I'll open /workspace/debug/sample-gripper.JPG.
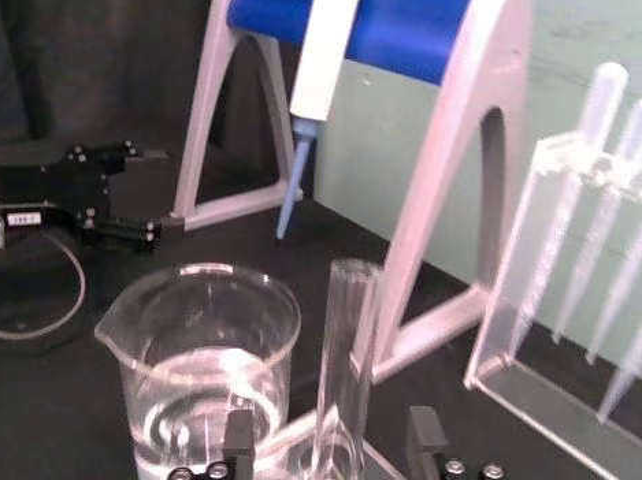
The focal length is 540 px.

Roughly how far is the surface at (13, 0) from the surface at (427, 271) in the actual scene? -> 61.2 cm.
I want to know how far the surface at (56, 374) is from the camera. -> 38.1 cm.
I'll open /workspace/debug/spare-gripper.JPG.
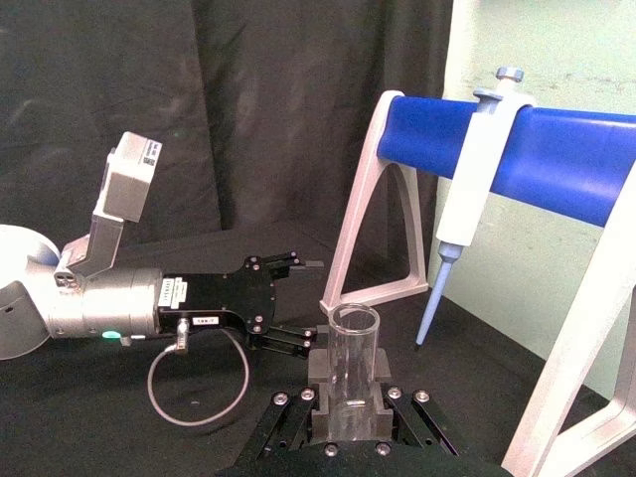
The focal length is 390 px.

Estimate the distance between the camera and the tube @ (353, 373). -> 14.0 cm.
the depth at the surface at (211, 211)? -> 73.7 cm.
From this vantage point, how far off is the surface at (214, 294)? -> 33.4 cm.
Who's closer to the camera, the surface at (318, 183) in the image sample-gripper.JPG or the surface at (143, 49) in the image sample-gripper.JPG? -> The surface at (143, 49) in the image sample-gripper.JPG.
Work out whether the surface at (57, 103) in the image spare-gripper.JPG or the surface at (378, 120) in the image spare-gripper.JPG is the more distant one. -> The surface at (57, 103) in the image spare-gripper.JPG.
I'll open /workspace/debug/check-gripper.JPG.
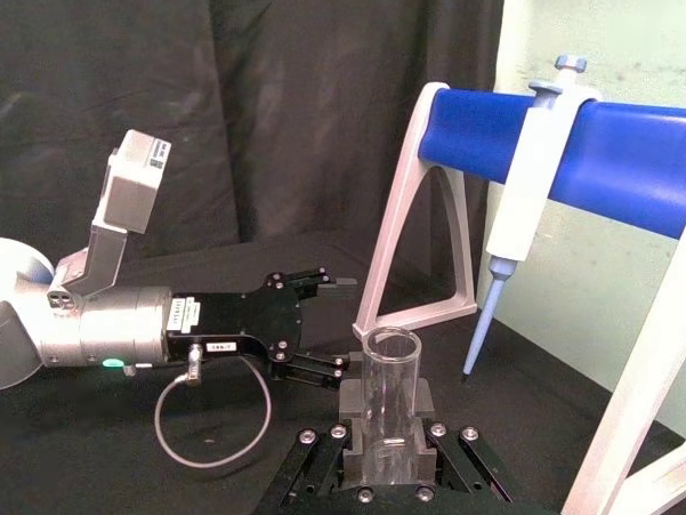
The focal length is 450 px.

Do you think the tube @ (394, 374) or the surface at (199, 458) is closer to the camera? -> The tube @ (394, 374).
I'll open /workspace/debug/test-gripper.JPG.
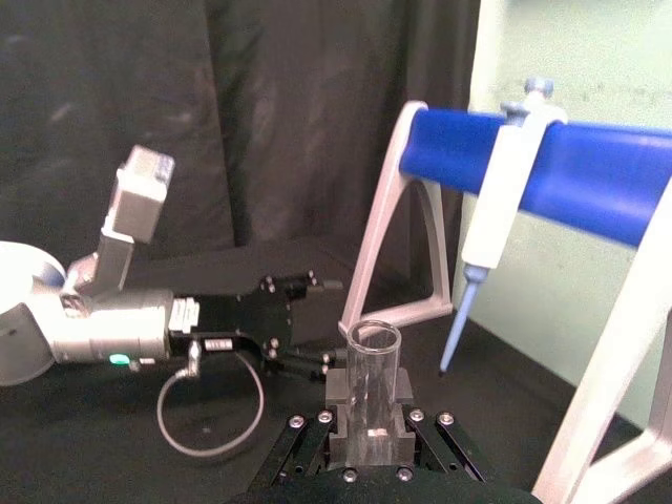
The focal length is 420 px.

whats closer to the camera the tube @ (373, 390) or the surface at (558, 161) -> The tube @ (373, 390).
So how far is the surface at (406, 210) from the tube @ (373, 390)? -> 80.3 cm.
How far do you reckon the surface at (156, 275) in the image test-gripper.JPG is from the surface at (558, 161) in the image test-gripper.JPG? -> 59.0 cm.
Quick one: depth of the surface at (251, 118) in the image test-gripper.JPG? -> 69.6 cm.
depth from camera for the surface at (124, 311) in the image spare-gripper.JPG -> 30.5 cm.
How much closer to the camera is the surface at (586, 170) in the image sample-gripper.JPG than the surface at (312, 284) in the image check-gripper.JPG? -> 7.6 cm.
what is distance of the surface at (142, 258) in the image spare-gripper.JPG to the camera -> 65.6 cm.
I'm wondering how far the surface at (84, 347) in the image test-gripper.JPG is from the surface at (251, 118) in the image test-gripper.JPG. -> 49.7 cm.
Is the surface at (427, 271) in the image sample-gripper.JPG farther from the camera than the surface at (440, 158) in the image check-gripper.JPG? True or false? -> True.
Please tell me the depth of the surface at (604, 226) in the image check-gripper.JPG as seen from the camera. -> 71.6 cm.
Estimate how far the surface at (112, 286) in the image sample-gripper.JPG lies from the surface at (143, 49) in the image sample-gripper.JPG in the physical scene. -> 45.9 cm.
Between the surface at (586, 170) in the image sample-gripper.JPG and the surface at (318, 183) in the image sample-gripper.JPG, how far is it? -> 80.8 cm.
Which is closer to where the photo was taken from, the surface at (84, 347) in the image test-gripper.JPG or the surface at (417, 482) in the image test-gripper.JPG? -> The surface at (417, 482) in the image test-gripper.JPG.
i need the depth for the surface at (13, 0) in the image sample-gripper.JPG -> 66.9 cm.
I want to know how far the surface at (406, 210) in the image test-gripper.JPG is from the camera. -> 91.7 cm.
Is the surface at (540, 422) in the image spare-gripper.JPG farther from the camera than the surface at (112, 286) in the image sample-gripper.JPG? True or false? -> False.
